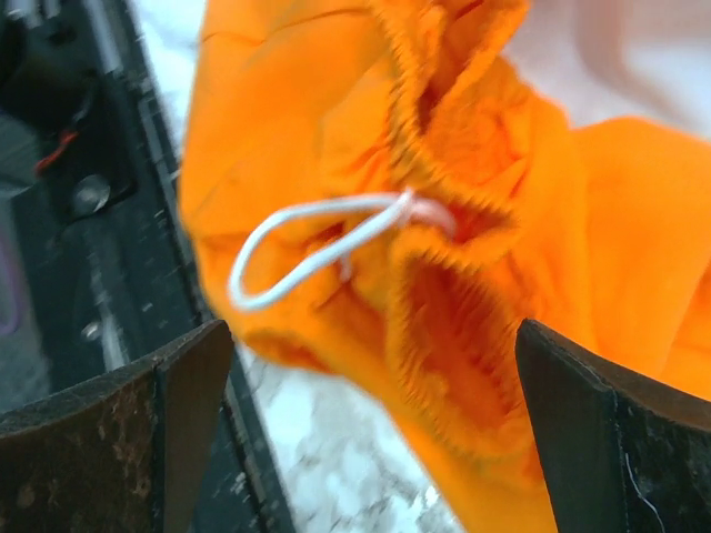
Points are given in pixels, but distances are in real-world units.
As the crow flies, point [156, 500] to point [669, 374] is 23.8 cm.
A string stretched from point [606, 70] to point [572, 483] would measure 25.1 cm.
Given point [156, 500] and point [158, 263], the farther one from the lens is point [158, 263].
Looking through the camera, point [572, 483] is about 10.0 cm away.
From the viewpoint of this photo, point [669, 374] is 23.1 cm away.
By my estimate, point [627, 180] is 20.6 cm from the camera.
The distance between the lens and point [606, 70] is 26.7 cm.
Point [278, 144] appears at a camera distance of 29.2 cm.
